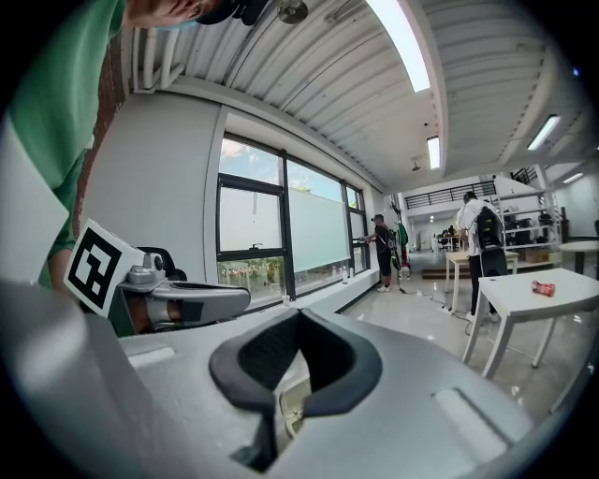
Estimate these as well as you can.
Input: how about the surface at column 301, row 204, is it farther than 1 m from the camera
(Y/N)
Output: Y
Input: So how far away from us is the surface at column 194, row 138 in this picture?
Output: around 0.93 m
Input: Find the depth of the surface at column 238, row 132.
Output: around 1.46 m
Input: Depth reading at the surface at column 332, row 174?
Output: around 2.84 m
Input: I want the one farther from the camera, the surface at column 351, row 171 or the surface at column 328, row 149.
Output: the surface at column 351, row 171
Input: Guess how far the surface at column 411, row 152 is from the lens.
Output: around 2.29 m
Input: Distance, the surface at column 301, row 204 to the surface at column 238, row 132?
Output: around 1.35 m
